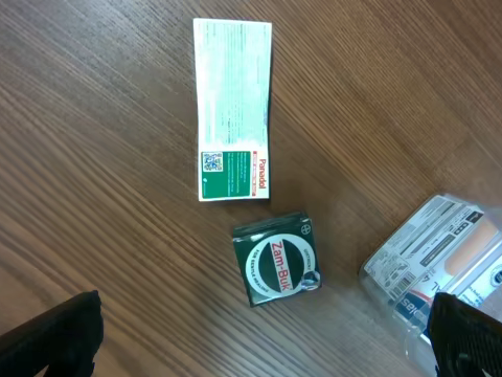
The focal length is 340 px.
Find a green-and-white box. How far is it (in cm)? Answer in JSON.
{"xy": [232, 42], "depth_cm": 21.9}
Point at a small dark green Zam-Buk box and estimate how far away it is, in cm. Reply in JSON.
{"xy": [274, 245], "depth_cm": 25.8}
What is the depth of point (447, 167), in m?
0.301
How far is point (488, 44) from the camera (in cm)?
28.2
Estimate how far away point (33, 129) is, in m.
0.236
